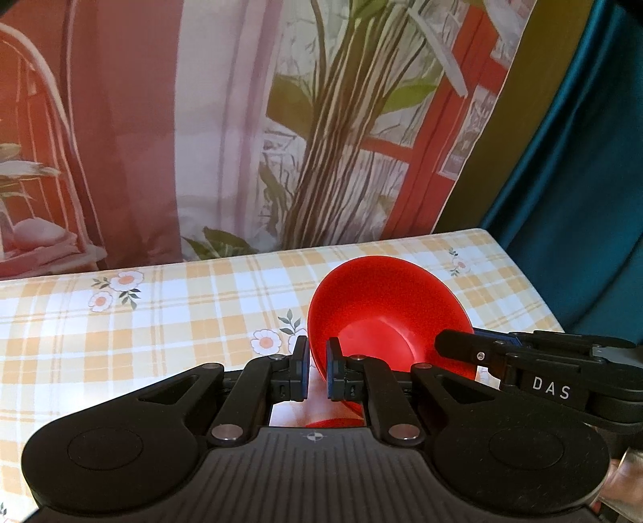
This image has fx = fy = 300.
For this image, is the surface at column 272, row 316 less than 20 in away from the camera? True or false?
true
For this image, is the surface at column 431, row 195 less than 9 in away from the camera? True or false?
false
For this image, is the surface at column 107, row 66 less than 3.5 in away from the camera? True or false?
false
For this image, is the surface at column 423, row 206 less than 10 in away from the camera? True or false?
false
